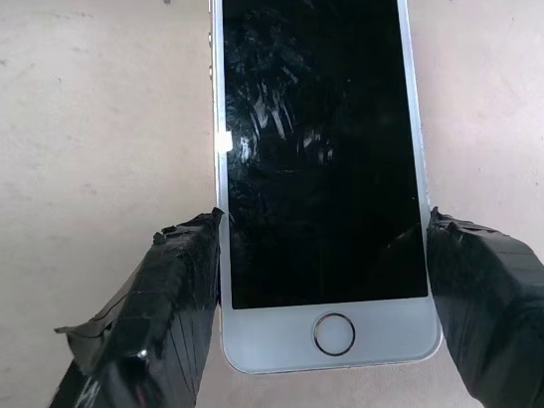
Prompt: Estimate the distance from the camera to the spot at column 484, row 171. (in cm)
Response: 12.1 centimetres

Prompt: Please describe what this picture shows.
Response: A white smartphone with a dark, smudged screen and a round home button lies on a pale surface between two gripper fingers wrapped in black tape.

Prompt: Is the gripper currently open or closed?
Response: The gripper is open, with its two fingers spread well apart.

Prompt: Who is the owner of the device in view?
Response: The photo cannot reveal that.

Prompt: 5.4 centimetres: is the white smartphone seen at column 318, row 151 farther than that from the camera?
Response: Yes

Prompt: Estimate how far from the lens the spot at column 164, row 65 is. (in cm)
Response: 11.8 centimetres

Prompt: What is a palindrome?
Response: A palindrome is a word or phrase that reads the same backwards as forwards.

